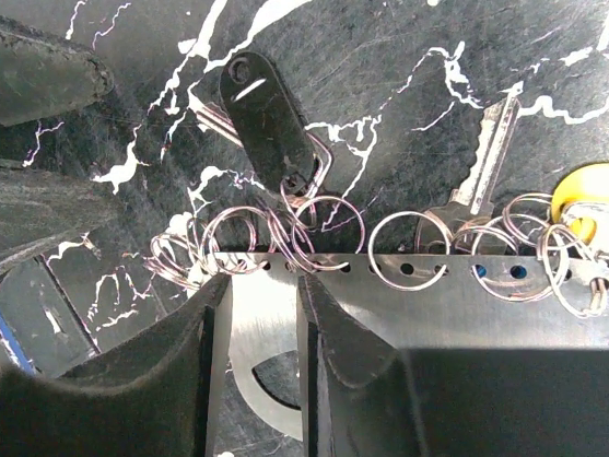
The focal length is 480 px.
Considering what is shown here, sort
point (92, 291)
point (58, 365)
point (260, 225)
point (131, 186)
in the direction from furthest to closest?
point (58, 365)
point (92, 291)
point (131, 186)
point (260, 225)

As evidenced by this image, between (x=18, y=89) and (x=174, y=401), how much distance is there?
0.092 metres

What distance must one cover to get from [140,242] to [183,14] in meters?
0.092

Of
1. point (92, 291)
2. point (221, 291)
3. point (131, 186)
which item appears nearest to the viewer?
point (221, 291)

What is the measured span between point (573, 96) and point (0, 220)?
134 mm

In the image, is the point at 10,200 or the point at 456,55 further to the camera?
the point at 456,55

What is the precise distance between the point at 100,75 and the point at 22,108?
23 mm

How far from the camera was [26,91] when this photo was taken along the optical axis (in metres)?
0.117

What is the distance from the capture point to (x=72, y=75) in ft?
0.382

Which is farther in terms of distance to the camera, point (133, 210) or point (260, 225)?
point (133, 210)

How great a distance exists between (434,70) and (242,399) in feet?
0.478

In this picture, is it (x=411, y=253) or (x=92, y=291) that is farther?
(x=92, y=291)

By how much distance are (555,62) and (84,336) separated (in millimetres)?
230

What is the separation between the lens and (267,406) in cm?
19.1

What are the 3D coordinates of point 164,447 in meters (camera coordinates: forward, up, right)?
(0.064, -0.030, -0.019)

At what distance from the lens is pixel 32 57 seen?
0.109 m

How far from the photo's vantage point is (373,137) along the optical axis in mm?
142

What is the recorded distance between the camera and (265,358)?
7.26 inches

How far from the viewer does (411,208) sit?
14.3 centimetres

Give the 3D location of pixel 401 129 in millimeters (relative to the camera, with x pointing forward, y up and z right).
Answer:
(138, 29, 28)

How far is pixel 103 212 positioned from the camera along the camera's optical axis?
0.105m

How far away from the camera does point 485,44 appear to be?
4.83 inches

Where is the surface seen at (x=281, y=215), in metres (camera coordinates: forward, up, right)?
(0.163, 0.004, -0.008)
